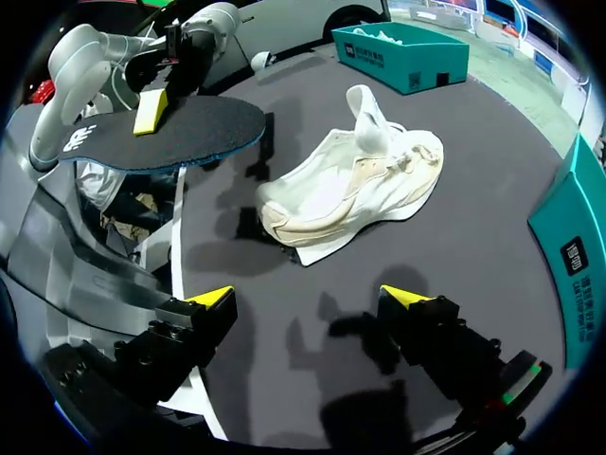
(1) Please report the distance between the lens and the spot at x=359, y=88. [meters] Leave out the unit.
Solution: 0.158
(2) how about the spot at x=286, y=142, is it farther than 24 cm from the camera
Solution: Yes.
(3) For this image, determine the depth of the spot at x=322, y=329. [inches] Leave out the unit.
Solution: 8.9
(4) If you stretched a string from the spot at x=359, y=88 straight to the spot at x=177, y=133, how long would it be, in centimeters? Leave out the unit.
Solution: 16.4
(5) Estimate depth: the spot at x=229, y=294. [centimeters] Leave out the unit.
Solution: 10.2
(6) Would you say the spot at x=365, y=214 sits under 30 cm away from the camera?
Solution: Yes.
